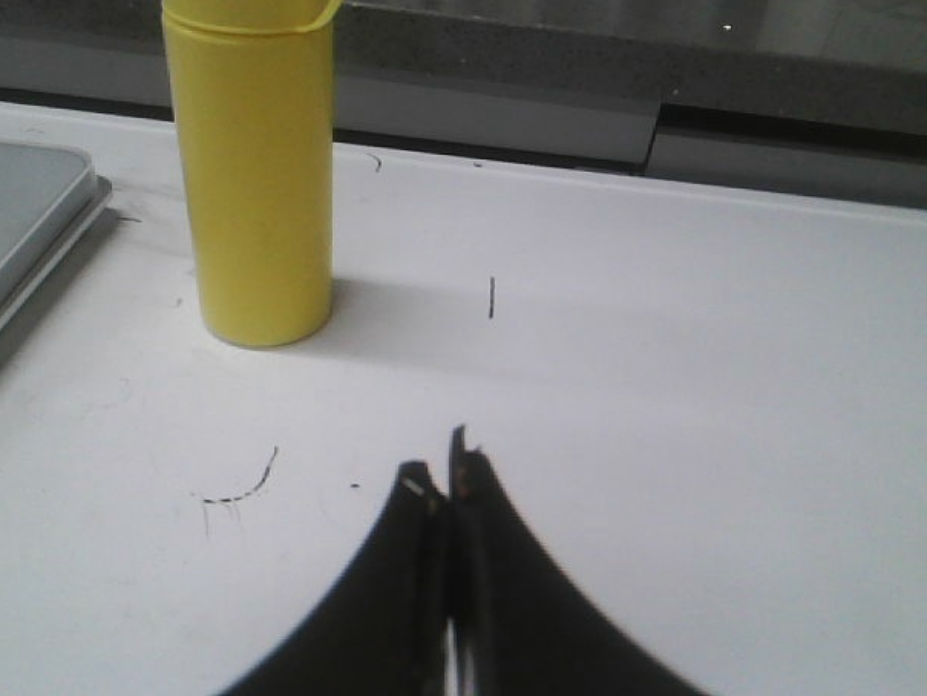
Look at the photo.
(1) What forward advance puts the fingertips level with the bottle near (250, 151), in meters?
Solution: 0.190 m
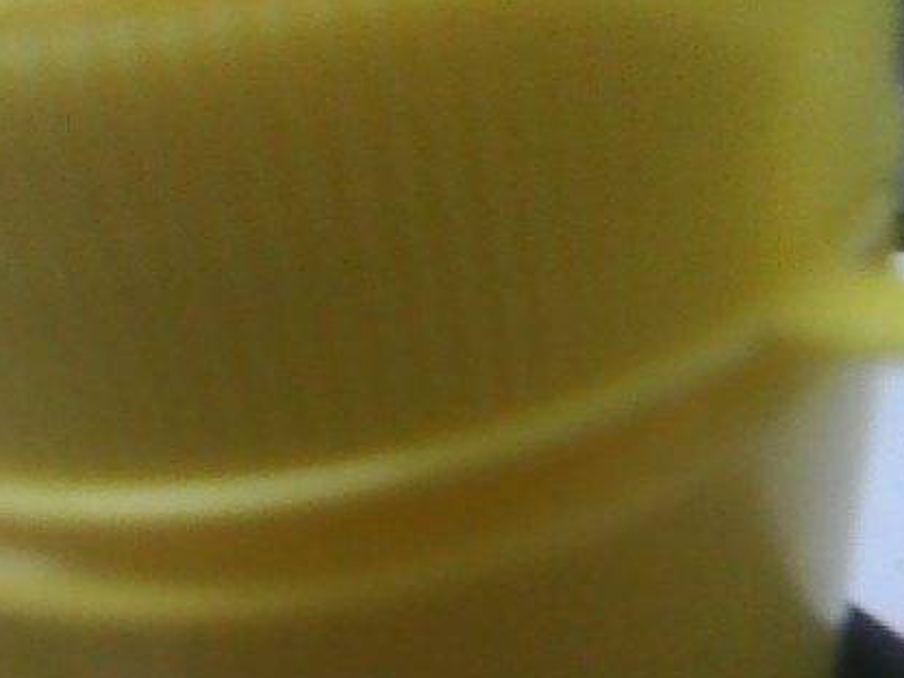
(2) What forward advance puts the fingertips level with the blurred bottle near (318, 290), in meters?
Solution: 0.089 m
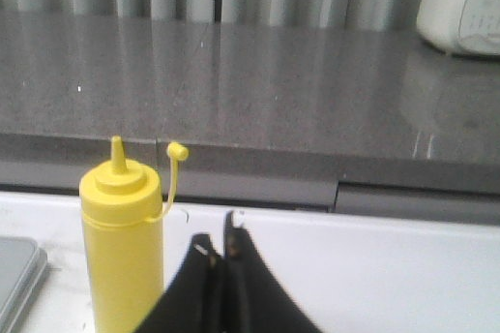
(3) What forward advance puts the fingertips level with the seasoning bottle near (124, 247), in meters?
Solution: 0.206 m
